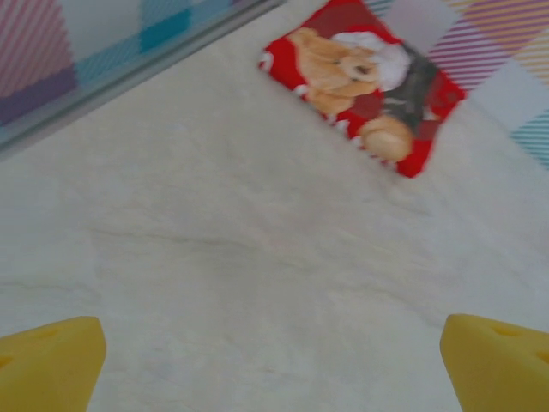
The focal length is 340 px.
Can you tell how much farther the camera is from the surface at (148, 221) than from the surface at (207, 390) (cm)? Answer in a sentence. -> The gap is 3.9 cm.
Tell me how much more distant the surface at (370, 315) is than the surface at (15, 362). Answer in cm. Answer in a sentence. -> My estimate is 24.5 cm.
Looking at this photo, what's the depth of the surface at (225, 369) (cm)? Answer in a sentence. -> The camera is 25.7 cm from the surface at (225, 369).
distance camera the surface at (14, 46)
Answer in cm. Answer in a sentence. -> That's 27.7 cm.
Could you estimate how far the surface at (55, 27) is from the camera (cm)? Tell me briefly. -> Roughly 29.4 cm from the viewpoint.
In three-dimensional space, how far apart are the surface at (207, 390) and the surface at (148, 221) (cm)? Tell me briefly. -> Just about 14.2 cm.
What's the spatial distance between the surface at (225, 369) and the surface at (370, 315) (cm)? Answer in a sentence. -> It's about 14.1 cm.
